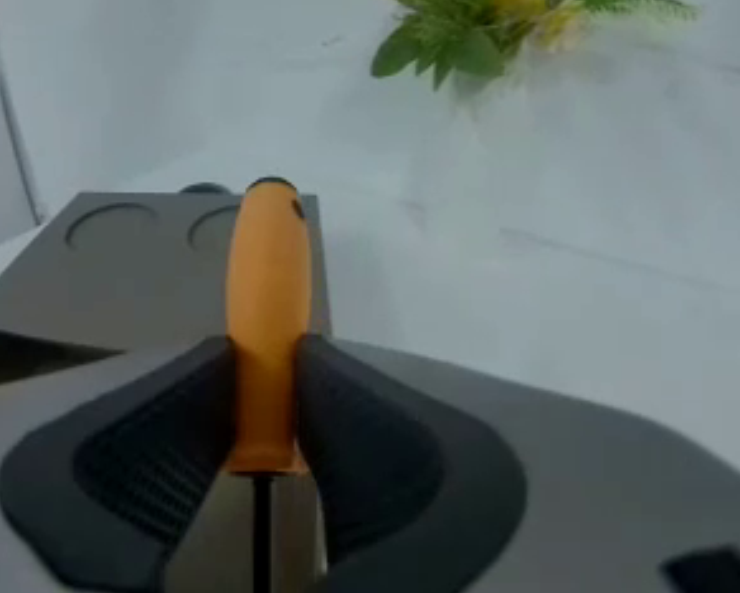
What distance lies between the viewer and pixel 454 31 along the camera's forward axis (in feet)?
0.65

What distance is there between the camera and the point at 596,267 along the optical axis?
14.70 inches

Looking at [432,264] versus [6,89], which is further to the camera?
[6,89]

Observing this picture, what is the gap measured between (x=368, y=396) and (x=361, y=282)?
0.24 metres

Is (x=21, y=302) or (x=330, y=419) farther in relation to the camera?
(x=21, y=302)

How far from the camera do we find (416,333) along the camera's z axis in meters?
0.30

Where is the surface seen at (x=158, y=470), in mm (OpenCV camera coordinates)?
(-43, 42, 79)

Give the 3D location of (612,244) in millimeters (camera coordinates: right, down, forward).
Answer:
(238, -36, 371)

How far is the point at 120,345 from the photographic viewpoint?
0.19 m

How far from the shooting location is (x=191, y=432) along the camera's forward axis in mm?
93

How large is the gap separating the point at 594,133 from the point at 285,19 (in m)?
0.33

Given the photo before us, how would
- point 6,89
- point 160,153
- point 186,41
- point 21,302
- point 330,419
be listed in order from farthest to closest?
point 6,89, point 160,153, point 186,41, point 21,302, point 330,419

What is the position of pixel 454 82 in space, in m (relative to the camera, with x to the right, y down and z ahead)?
(0.072, -0.156, 0.267)

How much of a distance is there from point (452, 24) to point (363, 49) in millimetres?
168

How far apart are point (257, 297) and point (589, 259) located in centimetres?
36.7

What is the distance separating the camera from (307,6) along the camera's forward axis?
1.034 feet

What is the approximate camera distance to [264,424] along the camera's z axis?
11.7 centimetres

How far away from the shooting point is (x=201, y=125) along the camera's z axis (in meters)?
0.47

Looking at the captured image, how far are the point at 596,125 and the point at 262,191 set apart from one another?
32.2 cm

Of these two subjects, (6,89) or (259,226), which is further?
(6,89)

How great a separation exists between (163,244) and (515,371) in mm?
266

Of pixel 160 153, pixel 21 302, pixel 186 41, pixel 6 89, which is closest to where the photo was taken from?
pixel 21 302

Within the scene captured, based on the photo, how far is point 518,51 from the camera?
24.0cm
